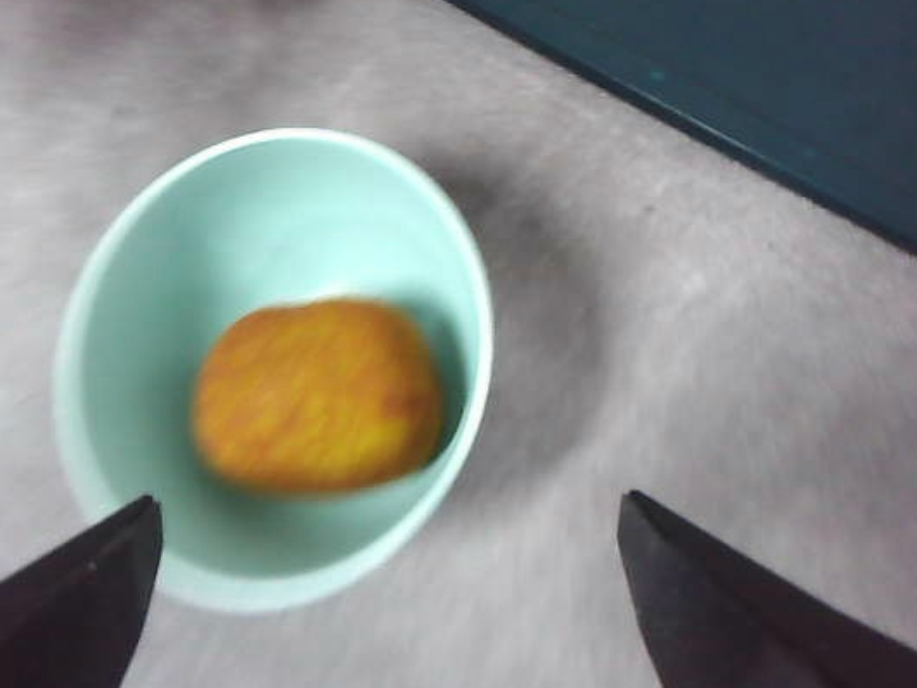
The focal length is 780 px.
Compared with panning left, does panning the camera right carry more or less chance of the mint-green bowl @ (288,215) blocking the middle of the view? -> Less
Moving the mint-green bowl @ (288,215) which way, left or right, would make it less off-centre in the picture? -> Right
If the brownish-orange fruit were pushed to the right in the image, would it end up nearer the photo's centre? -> Yes
